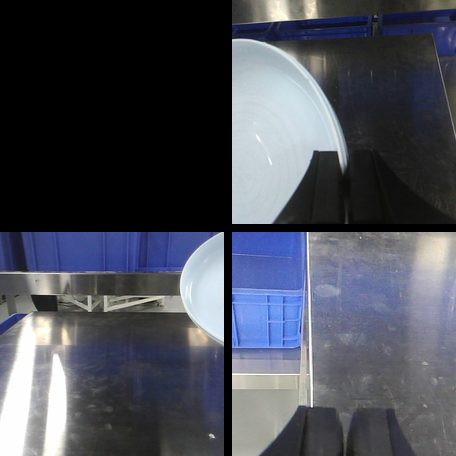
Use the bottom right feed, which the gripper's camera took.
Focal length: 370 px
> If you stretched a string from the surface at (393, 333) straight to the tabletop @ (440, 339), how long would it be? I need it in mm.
40 mm
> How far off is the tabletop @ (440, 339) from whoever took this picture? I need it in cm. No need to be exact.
31 cm
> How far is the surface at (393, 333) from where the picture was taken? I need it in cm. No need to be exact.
31 cm
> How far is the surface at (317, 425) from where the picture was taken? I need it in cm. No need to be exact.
11 cm
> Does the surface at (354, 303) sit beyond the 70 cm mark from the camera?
no
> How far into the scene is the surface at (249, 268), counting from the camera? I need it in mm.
858 mm
